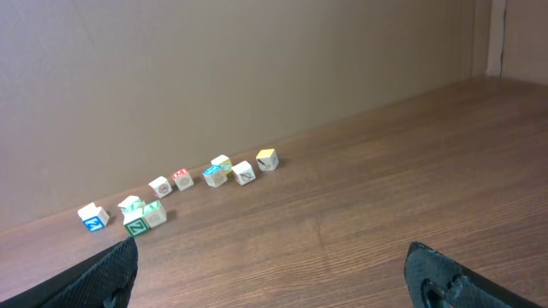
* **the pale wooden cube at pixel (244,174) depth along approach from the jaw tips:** 14.6 inches
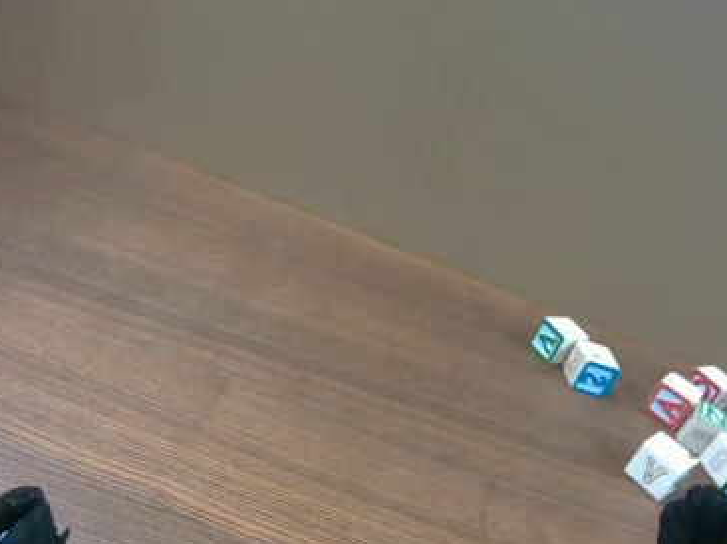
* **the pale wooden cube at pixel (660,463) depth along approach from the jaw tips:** 10.2 inches
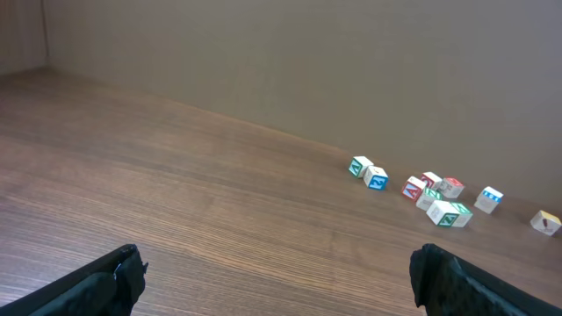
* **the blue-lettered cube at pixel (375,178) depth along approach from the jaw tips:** 14.6 inches
